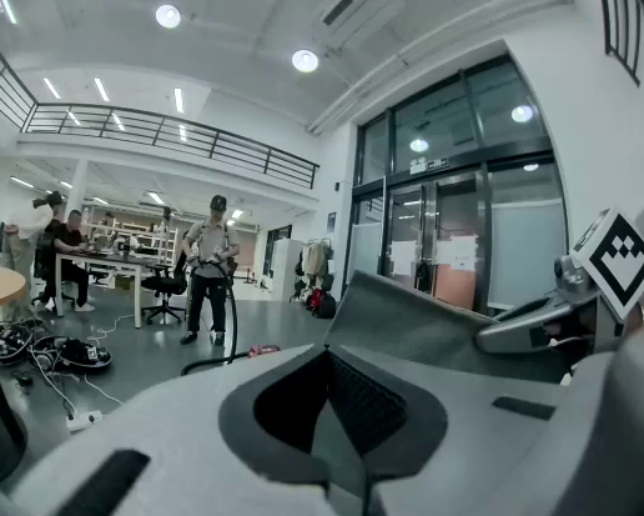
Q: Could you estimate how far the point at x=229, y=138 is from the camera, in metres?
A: I'd say 3.797 m.
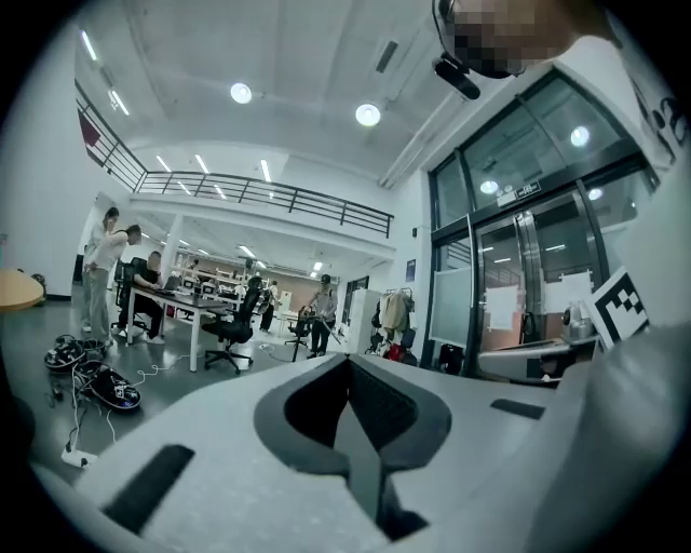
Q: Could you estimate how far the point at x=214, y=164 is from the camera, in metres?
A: I'd say 5.007 m.
